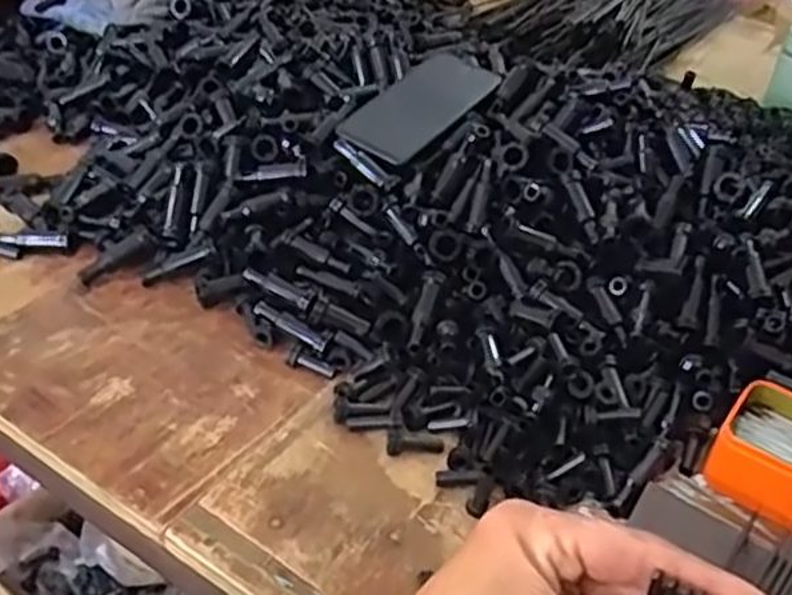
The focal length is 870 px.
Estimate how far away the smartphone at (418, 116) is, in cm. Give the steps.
Opposite edges: (363, 150), (476, 65)
Physical span parallel to the image plane ≈ 12.4 cm
Span in pixels = √((476 - 363)² + (150 - 65)²) = 141 px
Distance = focal length × physical span / span in pixels = 870 × 12.4 / 141 = 76.5 cm
